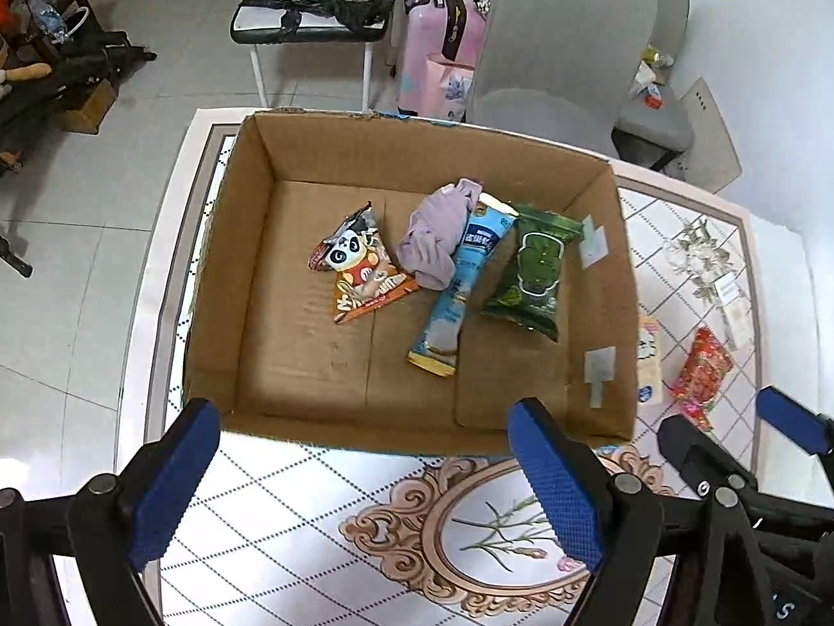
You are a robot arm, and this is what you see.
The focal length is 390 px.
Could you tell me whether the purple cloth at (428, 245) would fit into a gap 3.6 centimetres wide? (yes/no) No
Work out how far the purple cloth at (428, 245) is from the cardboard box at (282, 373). ~17.3 centimetres
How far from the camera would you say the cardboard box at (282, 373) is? About 34.7 centimetres.
